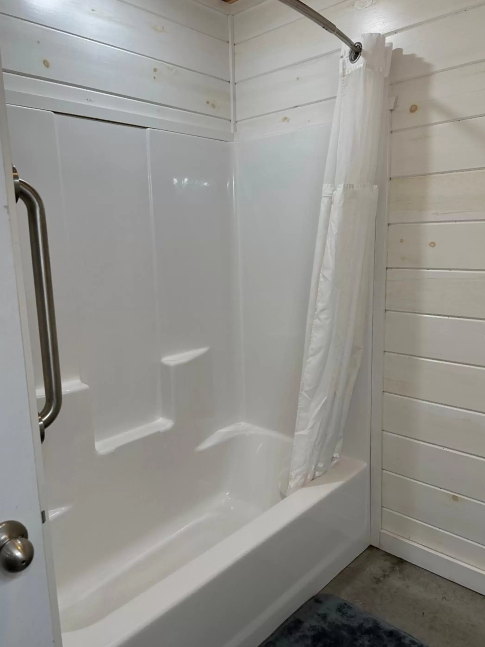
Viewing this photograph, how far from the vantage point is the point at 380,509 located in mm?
2003

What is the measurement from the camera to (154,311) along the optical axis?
2.02m

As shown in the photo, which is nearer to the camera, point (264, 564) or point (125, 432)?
point (264, 564)

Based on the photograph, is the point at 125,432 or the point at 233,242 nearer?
the point at 125,432

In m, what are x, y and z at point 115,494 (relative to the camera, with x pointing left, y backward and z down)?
(0.50, -1.87, 0.67)

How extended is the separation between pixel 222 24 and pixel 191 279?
119 centimetres

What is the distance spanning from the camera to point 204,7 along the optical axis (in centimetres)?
211

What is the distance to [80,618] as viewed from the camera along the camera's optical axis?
63.1 inches

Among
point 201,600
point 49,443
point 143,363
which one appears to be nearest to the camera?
point 201,600

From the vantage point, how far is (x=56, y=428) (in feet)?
5.55

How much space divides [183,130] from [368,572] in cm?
198

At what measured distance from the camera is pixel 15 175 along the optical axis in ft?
2.22

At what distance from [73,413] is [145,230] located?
78 cm

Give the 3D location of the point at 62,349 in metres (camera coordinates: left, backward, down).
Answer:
(0.66, -1.74, 0.09)

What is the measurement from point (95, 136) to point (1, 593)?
1.56 meters

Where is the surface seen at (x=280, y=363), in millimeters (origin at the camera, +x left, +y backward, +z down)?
(-179, -2248, 189)

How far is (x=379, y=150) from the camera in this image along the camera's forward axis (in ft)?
5.77

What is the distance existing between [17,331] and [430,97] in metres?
1.59

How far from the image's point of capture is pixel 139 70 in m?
1.89

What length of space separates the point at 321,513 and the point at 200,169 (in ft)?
4.97

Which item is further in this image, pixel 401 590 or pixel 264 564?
pixel 401 590

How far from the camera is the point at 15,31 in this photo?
61.1 inches

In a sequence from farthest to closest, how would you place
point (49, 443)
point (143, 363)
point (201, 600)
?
point (143, 363) > point (49, 443) > point (201, 600)
